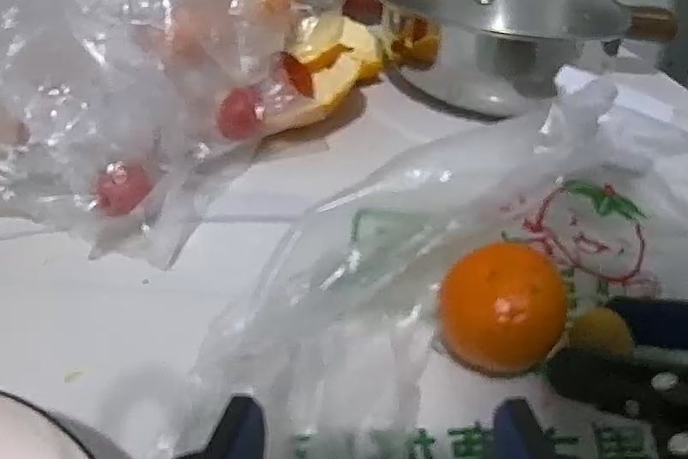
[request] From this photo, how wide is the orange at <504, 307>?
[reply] 4 cm
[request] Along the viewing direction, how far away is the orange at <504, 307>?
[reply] 16 cm
